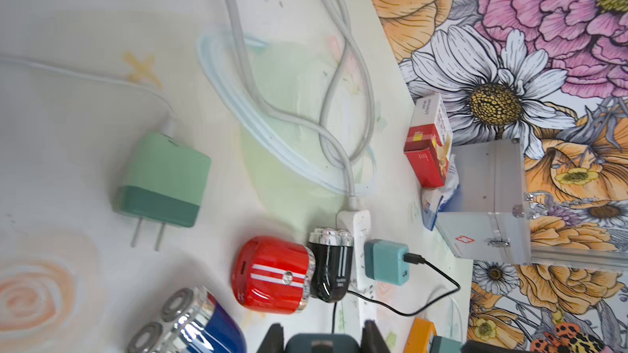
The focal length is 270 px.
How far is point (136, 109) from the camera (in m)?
0.17
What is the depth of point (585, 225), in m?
0.68
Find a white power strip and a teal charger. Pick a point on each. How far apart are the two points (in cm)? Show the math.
White power strip: pixel (359, 310), depth ~ 30.9 cm
Teal charger: pixel (388, 269), depth ~ 29.6 cm
Gap across the image ~ 5.7 cm
Depth gap = 30.9 - 29.6 = 1.3 cm
Straight-line distance = sqrt(gap across the image**2 + depth gap**2) = sqrt(5.7**2 + 1.3**2) = 5.8 cm
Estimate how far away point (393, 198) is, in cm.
44.5
